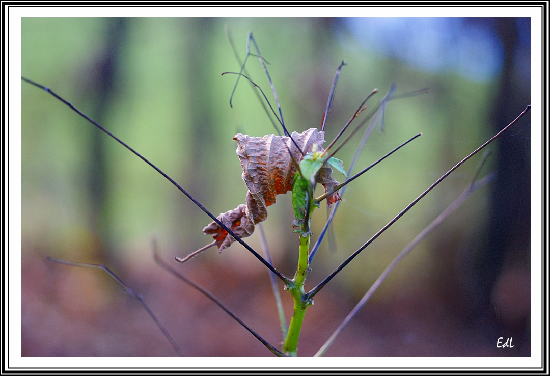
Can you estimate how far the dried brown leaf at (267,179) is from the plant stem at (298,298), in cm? Roughly 5.1 cm in a straight line.
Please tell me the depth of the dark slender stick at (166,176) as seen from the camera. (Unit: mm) 130 mm.
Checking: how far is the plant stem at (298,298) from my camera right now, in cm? Close to 14.1 cm.
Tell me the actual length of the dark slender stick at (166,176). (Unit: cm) Estimated 12.8 cm.
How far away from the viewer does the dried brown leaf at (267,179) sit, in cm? About 13.1 cm.
